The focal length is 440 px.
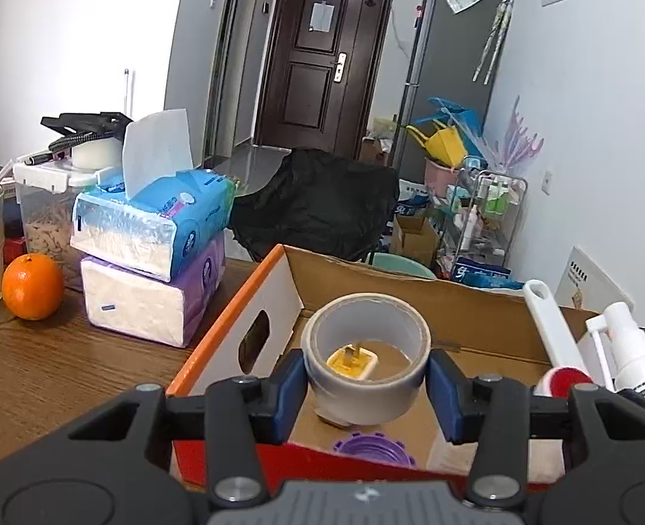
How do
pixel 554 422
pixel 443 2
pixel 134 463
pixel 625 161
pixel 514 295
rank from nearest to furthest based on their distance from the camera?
pixel 134 463, pixel 554 422, pixel 514 295, pixel 625 161, pixel 443 2

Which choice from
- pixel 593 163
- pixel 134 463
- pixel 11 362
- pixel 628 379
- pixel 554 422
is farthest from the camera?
pixel 593 163

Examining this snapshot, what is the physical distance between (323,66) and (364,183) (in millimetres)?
3121

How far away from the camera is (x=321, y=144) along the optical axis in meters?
4.526

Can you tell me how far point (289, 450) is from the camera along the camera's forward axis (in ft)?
0.658

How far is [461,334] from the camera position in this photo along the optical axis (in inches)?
16.01

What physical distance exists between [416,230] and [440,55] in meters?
1.199

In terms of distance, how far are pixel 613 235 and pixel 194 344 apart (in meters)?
1.231

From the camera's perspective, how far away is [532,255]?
167.5 cm

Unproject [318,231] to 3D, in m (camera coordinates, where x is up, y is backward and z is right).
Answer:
(0.110, -1.569, -0.014)

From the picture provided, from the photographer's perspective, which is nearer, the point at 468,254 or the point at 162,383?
the point at 162,383

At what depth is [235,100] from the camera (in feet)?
11.990

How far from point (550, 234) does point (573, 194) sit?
0.195 metres

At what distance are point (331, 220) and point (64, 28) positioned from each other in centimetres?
223.9

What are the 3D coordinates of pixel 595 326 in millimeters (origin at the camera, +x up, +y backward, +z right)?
(-33, -186, 132)

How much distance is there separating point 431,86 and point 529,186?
117.5 centimetres

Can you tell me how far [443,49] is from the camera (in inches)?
99.37

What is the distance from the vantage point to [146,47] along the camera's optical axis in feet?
7.306

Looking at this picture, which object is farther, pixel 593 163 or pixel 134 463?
pixel 593 163

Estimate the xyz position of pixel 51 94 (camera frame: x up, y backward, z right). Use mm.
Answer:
(1072, -2367, -1824)

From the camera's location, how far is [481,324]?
0.398 meters

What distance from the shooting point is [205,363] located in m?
0.246

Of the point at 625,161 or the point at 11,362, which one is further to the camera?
the point at 625,161
